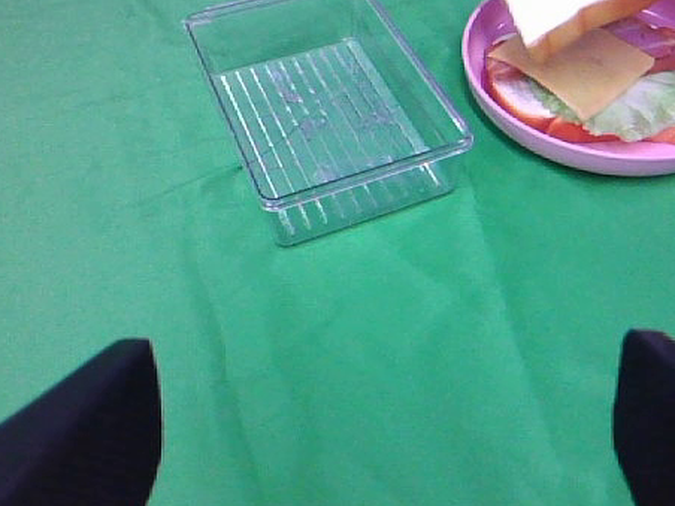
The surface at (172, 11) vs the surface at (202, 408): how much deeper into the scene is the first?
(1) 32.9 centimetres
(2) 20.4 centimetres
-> (2)
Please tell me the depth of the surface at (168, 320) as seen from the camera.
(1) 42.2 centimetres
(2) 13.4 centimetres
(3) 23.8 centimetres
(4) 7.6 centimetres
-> (1)
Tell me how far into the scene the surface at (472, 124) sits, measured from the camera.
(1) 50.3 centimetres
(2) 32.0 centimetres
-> (1)
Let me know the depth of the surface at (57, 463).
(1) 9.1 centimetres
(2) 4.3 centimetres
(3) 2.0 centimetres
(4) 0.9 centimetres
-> (1)
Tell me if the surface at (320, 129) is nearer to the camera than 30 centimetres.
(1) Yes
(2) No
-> (2)
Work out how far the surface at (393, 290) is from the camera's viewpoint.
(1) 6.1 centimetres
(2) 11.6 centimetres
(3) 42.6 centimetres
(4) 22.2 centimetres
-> (3)
